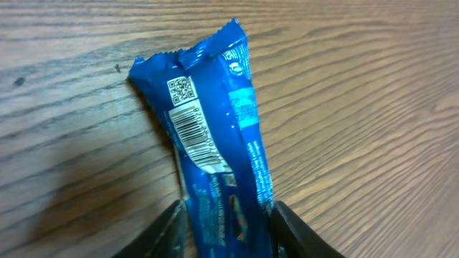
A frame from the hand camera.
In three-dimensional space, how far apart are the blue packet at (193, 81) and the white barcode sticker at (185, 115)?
15 mm

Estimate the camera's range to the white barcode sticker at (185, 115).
103 mm or so.

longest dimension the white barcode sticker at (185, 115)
34 mm end to end.

